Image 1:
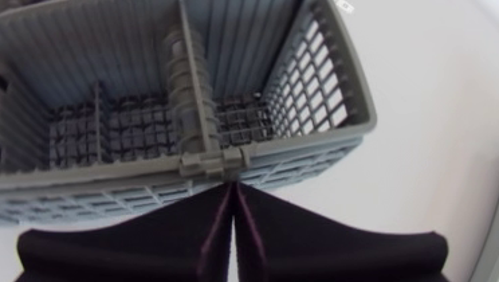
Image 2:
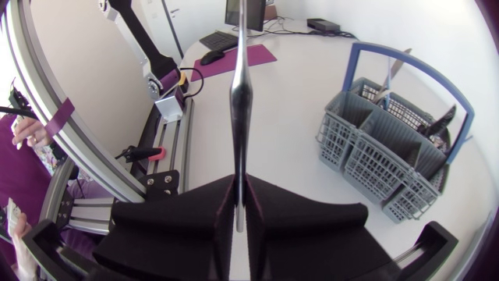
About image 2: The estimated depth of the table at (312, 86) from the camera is 48.8 centimetres.
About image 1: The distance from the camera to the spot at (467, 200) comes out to 23.6 centimetres.
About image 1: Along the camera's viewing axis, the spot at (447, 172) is 24.2 centimetres out.
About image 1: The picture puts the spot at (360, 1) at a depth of 29.8 centimetres.
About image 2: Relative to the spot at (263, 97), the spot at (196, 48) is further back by 51.6 centimetres.
